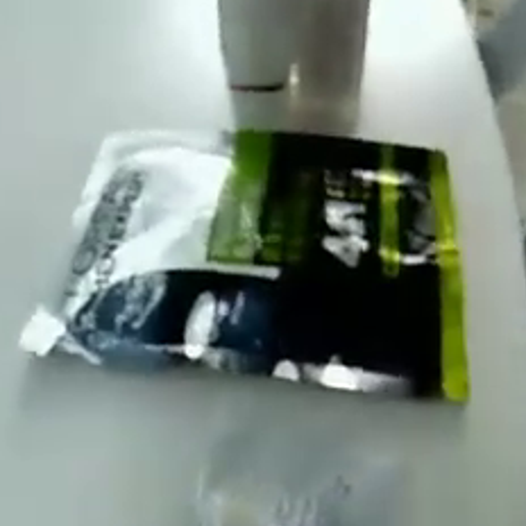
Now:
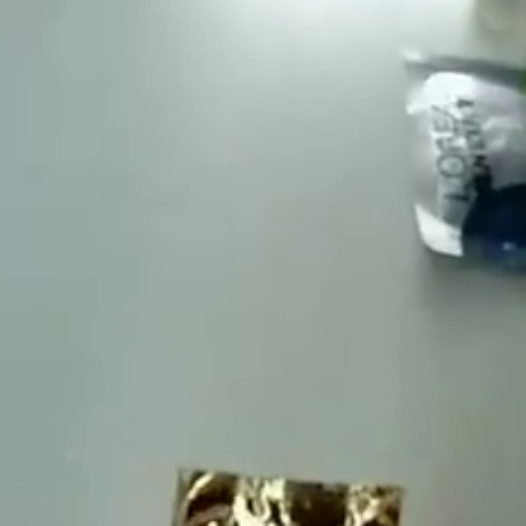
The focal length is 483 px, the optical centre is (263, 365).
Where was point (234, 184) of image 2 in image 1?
out of view
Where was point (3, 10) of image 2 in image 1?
out of view
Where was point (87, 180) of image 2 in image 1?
out of view
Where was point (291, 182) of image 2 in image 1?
out of view
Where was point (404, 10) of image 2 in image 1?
[157, 85]
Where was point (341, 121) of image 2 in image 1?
[26, 224]
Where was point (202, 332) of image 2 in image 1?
out of view
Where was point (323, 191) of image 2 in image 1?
out of view
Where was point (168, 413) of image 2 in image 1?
out of view
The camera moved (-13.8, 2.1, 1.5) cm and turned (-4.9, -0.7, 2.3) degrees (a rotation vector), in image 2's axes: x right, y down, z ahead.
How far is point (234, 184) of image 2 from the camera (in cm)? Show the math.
In image 1: out of view, so can't triangulate
Depth ≈ 16.5 cm
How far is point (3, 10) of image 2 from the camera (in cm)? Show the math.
In image 1: out of view, so can't triangulate
Depth ≈ 24.5 cm
